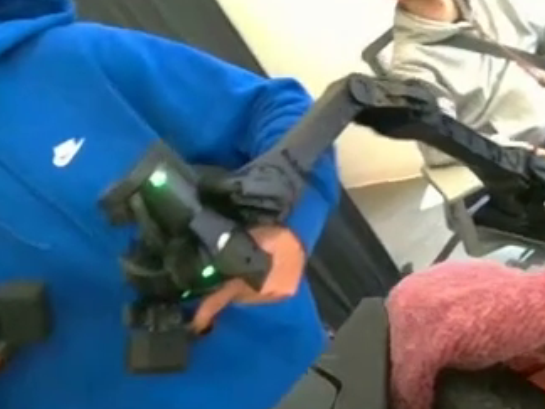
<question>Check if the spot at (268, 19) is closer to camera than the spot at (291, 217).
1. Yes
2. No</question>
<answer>2</answer>
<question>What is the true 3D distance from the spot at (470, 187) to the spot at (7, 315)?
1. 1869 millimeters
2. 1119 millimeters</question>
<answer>2</answer>
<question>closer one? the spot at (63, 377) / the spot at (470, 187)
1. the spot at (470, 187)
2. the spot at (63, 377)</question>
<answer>2</answer>
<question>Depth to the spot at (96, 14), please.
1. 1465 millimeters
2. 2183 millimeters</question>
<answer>2</answer>
